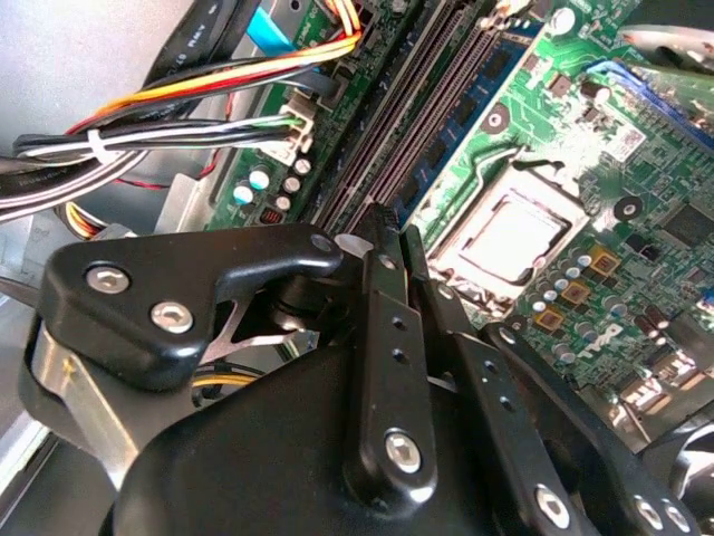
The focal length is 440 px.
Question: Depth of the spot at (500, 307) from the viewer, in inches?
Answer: 8.4 in

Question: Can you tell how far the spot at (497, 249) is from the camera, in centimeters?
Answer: 19.5 cm

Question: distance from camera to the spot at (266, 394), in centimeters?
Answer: 7.5 cm

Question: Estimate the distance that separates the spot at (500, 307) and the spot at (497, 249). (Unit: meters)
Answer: 0.034 m

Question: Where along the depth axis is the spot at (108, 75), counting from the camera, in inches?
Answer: 7.0 in

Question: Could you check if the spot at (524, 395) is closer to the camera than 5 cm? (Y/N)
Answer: N

